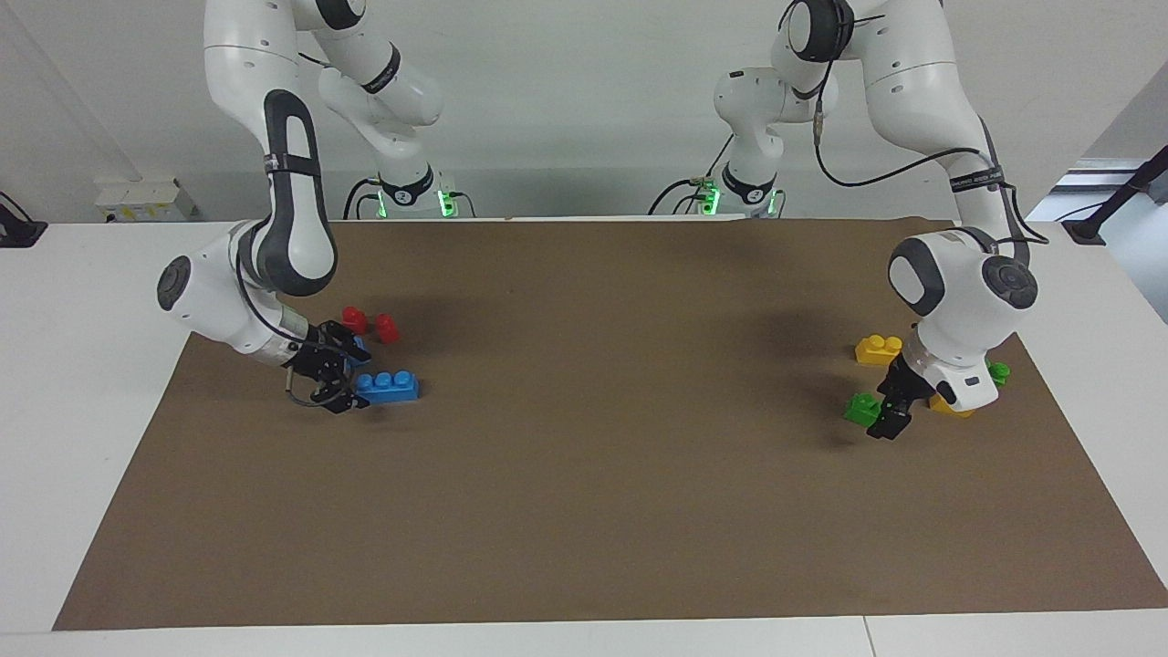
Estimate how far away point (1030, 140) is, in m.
1.897
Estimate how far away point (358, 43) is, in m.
0.959
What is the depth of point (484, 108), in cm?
170.5
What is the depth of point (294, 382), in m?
0.992
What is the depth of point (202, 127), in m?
1.693
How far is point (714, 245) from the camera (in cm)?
121.1
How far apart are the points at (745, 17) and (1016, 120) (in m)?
1.041
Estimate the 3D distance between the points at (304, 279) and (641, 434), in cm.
56.5
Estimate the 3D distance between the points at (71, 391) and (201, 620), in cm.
50.8
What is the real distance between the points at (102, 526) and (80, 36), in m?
1.377
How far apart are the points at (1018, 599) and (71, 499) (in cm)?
143.2
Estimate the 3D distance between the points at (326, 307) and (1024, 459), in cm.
127.7
